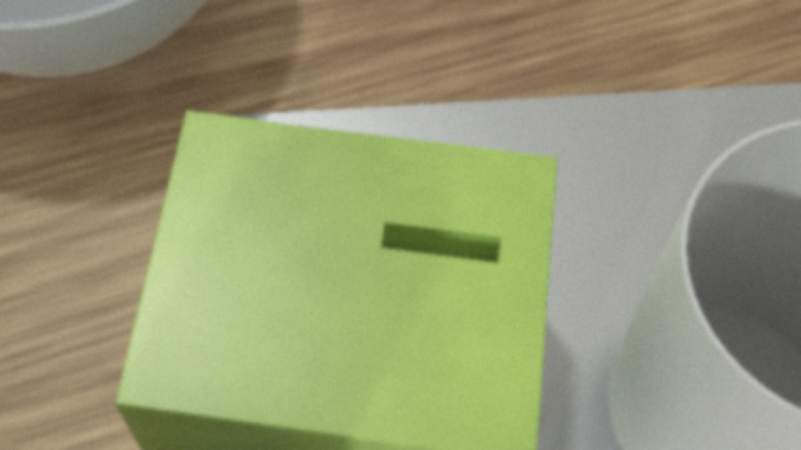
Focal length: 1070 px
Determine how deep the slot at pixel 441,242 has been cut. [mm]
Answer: 11
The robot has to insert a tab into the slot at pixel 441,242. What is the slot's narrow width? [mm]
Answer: 8
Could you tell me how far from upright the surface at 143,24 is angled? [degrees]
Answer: 13
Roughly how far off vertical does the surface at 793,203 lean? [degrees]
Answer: 3
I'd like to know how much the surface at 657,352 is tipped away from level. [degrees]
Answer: 87
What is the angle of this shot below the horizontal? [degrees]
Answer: 61
